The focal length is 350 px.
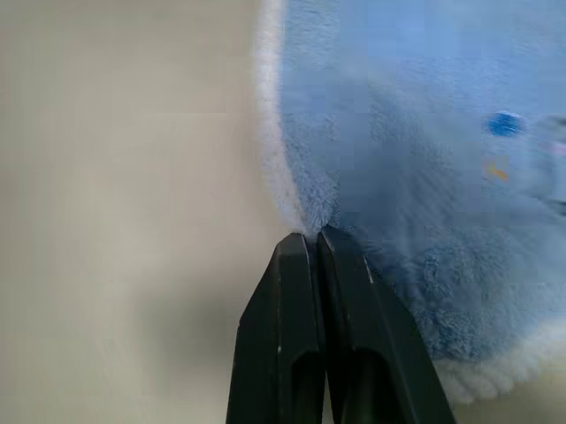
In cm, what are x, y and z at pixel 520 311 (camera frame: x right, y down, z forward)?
(6.2, 2.6, 8.9)

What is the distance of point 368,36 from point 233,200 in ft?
0.239

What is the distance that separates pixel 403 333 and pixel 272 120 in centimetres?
6.8

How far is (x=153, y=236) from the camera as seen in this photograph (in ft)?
0.330

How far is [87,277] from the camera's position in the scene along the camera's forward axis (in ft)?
0.312

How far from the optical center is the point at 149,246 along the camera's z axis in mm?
99

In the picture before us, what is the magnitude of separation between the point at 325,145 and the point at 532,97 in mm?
83

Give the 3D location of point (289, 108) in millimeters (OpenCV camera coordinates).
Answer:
(3, -31, 105)

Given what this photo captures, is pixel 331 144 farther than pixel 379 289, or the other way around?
pixel 331 144

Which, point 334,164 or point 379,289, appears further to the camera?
point 334,164

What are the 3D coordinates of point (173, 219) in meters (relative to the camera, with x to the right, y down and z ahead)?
(-0.031, 0.002, 0.102)

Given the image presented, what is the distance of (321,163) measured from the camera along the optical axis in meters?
0.101

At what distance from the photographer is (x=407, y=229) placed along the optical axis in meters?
0.099

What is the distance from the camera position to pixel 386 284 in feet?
0.231

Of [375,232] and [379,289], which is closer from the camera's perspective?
[379,289]

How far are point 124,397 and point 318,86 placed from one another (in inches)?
3.95

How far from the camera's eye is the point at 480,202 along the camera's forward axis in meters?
0.104

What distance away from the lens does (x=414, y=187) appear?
104 mm

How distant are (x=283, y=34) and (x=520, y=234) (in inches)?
3.75

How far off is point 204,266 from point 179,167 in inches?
1.24

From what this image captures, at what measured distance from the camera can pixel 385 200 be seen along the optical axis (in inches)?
4.00
